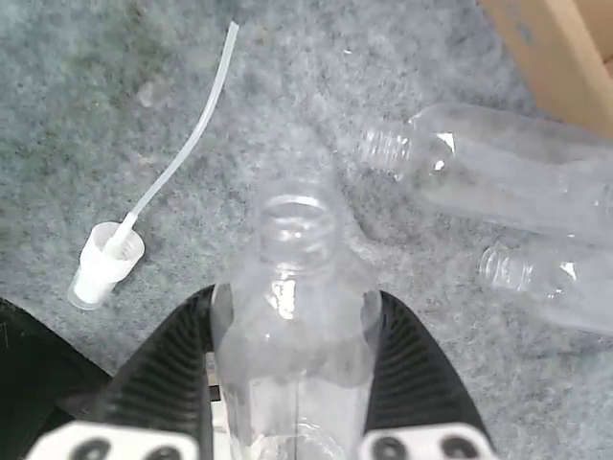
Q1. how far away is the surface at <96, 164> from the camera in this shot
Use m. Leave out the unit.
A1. 0.194

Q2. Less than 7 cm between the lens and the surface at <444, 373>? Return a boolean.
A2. false

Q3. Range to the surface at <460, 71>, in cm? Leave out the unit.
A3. 17.3

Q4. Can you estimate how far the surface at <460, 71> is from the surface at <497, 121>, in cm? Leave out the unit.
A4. 2.7

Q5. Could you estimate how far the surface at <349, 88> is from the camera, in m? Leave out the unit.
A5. 0.177

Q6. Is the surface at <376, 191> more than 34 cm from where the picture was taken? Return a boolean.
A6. false

